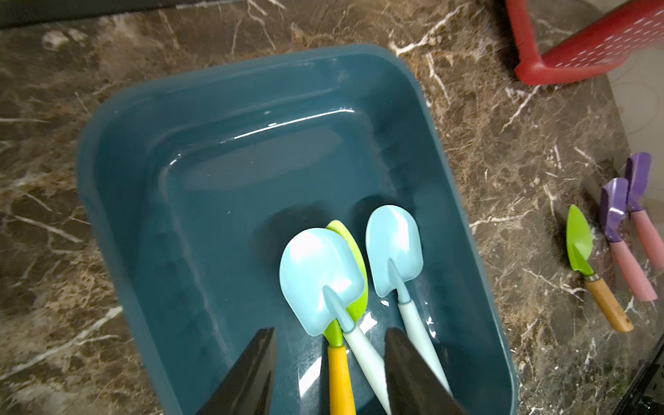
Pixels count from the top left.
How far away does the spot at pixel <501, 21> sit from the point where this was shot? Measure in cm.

Roughly 36 cm

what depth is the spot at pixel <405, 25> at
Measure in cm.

Roughly 30 cm

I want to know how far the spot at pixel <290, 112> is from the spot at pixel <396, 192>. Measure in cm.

Roughly 14 cm

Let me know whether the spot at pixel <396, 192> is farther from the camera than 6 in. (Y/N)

Y

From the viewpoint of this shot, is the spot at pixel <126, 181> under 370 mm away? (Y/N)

Y

